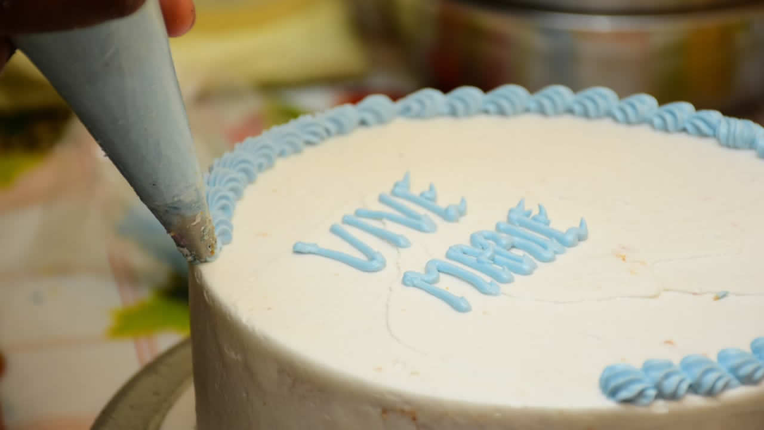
**Question:** Please report how much more distance separates the camera from point (132, 333) than from the metal piping tip seen at (195, 238).
**Answer:** 294 mm.

**Question:** What's the range from the camera to point (593, 159)?
**Answer:** 687 mm.

**Question:** What's the camera depth reading for point (550, 297)?
**Answer:** 577 mm.

